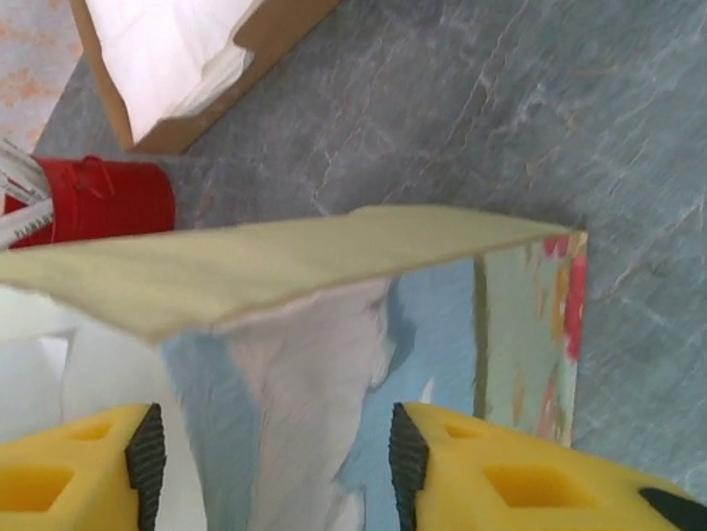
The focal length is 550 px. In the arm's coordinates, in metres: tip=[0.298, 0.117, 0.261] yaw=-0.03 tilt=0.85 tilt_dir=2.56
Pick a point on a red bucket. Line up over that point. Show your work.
Red bucket: pixel (103, 198)
Where the gripper would land: (624, 273)
Gap right in the picture ≈ -0.348 m
Gap up in the picture ≈ 0.037 m
Picture right, in the arm's axes = (cos(yaw), sin(yaw)) = (cos(-0.03), sin(-0.03)) = (1.000, -0.030)
Picture up, in the arm's axes = (-sin(yaw), cos(yaw)) = (0.030, 1.000)
Move = gap right · picture right + gap up · picture up = -0.348 · (1.000, -0.030) + 0.037 · (0.030, 1.000) = (-0.347, 0.047) m
New position = tip + move = (0.298, 0.117) + (-0.347, 0.047) = (-0.049, 0.164) m
Length of the move = √((-0.347)² + 0.047²) = 0.350 m
Lined up before the move (within 0.02 m)? 0.350 ≥ 0.02, so no
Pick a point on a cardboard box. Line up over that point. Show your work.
Cardboard box: pixel (299, 3)
Where the gripper would land: (624, 273)
Gap right in the picture ≈ -0.179 m
Gap up in the picture ≈ 0.163 m
Picture right, in the arm's axes = (cos(yaw), sin(yaw)) = (cos(-0.03), sin(-0.03)) = (1.000, -0.030)
Picture up, in the arm's axes = (-sin(yaw), cos(yaw)) = (0.030, 1.000)
Move = gap right · picture right + gap up · picture up = -0.179 · (1.000, -0.030) + 0.163 · (0.030, 1.000) = (-0.174, 0.168) m
New position = tip + move = (0.298, 0.117) + (-0.174, 0.168) = (0.124, 0.285) m
Length of the move = √((-0.174)² + 0.168²) = 0.242 m
Lined up before the move (within 0.02 m)? 0.242 ≥ 0.02, so no
